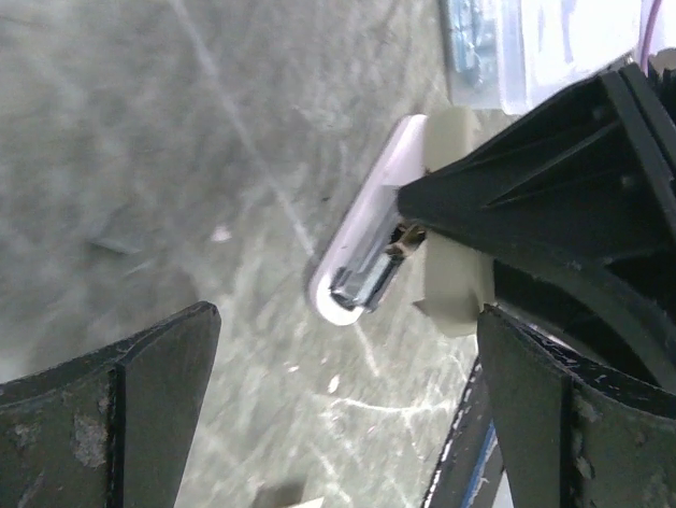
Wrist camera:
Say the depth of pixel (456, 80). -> Roughly 24.1 cm from the viewpoint.
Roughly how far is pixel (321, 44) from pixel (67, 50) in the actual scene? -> approx 9.1 cm
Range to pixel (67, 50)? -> About 12.2 cm from the camera.
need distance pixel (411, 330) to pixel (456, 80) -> Best guess: 13.7 cm.
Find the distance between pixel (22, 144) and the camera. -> About 11.9 cm.
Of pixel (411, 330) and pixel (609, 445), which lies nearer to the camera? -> It's pixel (609, 445).
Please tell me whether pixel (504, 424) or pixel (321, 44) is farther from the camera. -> Pixel (321, 44) sits farther back.
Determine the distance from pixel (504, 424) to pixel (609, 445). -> It comes to 5.2 cm.
